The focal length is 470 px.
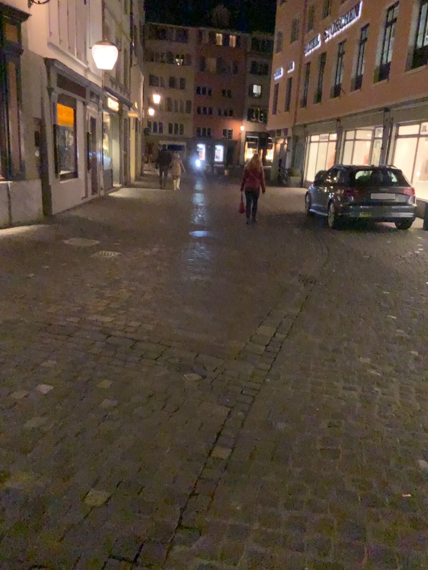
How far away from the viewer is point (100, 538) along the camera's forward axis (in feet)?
5.76

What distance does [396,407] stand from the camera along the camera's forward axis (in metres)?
2.76

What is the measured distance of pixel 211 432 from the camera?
98.3 inches

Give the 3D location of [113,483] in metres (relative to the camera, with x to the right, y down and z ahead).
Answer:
(-0.43, 0.89, 2.05)

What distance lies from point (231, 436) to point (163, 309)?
2.03 m

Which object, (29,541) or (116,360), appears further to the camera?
(116,360)

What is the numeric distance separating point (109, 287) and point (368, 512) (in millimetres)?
3528

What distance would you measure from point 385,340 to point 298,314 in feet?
2.84

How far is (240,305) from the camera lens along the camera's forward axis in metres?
4.63

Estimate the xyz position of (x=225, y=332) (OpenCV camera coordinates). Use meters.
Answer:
(0.10, 0.44, 3.93)

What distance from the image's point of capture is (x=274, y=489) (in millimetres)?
2061

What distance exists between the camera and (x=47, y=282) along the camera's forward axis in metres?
4.92

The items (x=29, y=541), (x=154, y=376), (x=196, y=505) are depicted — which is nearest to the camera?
(x=29, y=541)

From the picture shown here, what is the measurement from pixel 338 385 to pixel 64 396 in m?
1.69

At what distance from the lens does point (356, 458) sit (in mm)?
2270

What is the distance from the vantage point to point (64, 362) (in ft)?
10.2

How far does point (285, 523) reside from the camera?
1.87 meters

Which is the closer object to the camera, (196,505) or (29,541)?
(29,541)

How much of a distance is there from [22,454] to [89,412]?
0.45m

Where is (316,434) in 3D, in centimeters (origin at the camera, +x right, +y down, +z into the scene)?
(54, 82, 249)

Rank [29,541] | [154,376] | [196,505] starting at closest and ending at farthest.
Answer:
[29,541], [196,505], [154,376]

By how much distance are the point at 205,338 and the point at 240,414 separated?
3.69ft
